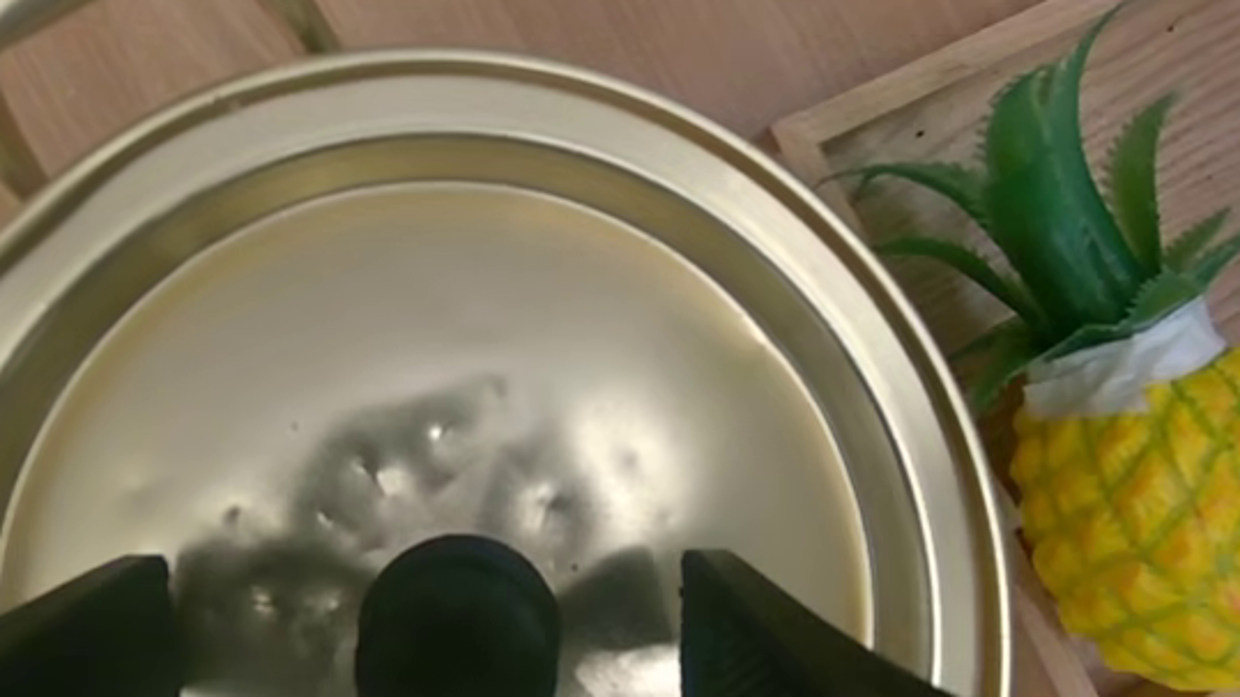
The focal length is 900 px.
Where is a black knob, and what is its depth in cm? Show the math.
Location: (456, 654)
Edge pixels: (357, 646), (559, 661)
Apparent span = √((559 - 357)² + (661 - 646)²) = 203 px
Physical span ≈ 2.4 cm
Distance = focal length × physical span / apparent span = 900 × 2.4 / 203 = 10.6 cm
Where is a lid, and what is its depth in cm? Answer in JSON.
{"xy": [463, 323], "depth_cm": 13.5}
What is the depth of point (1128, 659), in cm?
17.1
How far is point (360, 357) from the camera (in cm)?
13.3
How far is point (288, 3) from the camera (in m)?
0.13
